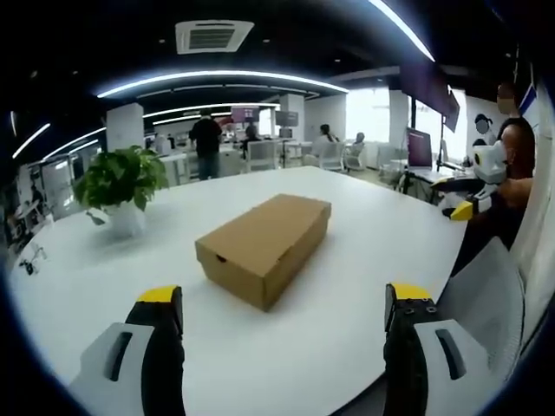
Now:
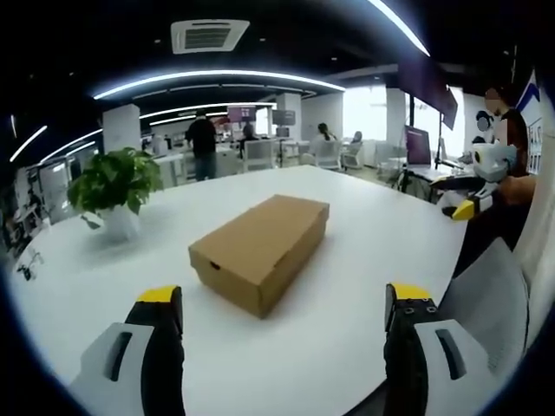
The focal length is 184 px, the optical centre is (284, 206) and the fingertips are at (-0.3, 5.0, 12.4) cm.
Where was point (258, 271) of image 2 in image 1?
[262, 265]
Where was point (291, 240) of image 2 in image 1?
[294, 237]
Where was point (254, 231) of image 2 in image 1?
[258, 228]
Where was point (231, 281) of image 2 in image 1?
[235, 274]
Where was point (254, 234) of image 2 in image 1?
[258, 230]
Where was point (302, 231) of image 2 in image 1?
[304, 229]
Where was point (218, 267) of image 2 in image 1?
[224, 260]
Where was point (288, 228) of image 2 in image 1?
[291, 225]
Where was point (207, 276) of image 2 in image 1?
[212, 270]
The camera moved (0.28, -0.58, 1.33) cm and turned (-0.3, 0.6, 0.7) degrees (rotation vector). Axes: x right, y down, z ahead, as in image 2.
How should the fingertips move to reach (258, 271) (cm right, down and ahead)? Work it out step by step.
Match in image 1: (262, 265)
Lens distortion: small
Without the rotation = (262, 265) rotated by (0.3, -0.6, -0.7) degrees = (261, 264)
Disparity in y = 264 - 271 = -7 px, too small to triangulate
Depth ~ 23.4 cm
Right of the camera ~ -3.5 cm
Down from the camera ~ 8.8 cm
Offset = (right, down, depth) - fingertips = (-3.5, 8.8, 23.4) - (-0.3, 5.0, 12.4) = (-3.2, 3.8, 11.0) cm
Is that point where the fingertips would close? no
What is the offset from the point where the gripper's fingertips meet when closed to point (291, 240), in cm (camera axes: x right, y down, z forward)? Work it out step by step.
Match in image 1: (294, 237)
Lens distortion: small
Without the rotation = (294, 237) rotated by (0.3, -0.6, -0.7) degrees = (292, 236)
Disparity in y = 236 - 240 = -4 px, too small to triangulate
Depth ~ 30.5 cm
Right of the camera ~ 1.3 cm
Down from the camera ~ 5.7 cm
Offset = (right, down, depth) - fingertips = (1.3, 5.7, 30.5) - (-0.3, 5.0, 12.4) = (1.6, 0.7, 18.1) cm
Is that point where the fingertips would close? no
